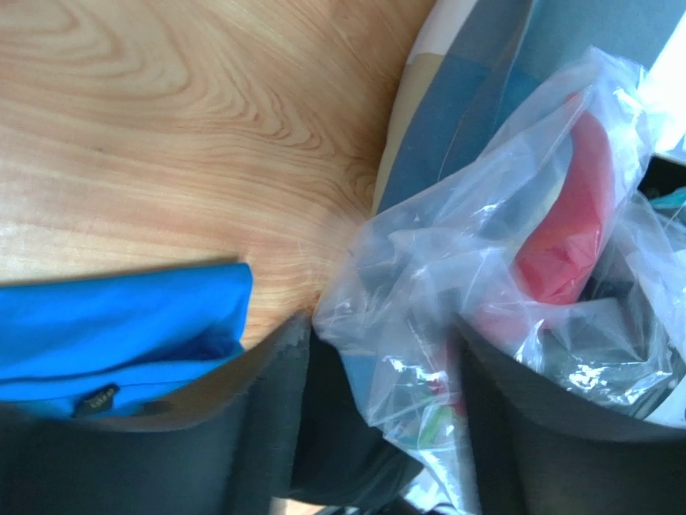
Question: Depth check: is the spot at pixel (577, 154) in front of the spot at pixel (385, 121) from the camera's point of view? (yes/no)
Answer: yes

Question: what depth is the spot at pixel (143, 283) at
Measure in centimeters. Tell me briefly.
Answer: Maybe 22.8 centimetres.

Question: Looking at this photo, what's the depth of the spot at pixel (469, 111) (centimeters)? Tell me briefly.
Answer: Roughly 24.6 centimetres.

